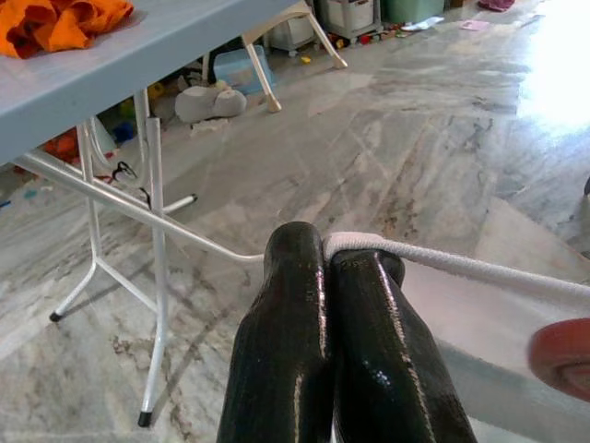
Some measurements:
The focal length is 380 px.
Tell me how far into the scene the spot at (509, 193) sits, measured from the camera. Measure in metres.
Around 1.175 m.
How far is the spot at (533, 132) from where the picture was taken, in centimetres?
Somewhere near 137.5 cm.
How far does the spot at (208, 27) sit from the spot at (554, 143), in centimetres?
Around 129.6 cm, point to point.
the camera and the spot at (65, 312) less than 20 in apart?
No.
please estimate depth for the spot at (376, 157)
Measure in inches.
The camera is 56.1 in from the spot at (376, 157).
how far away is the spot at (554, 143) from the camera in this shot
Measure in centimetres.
131.4 cm, roughly.
